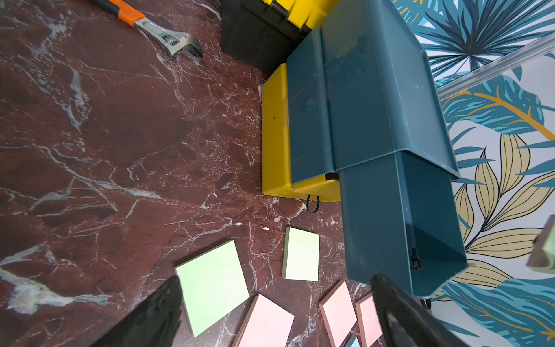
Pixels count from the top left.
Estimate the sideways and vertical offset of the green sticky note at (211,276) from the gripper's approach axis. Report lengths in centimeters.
left by 8.4 cm and down by 13.5 cm
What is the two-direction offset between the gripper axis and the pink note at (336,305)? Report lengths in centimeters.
right by 11.4 cm and down by 29.0 cm
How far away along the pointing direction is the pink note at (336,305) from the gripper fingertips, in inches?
6.3 in
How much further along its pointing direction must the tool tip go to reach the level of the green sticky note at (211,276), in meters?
0.104 m
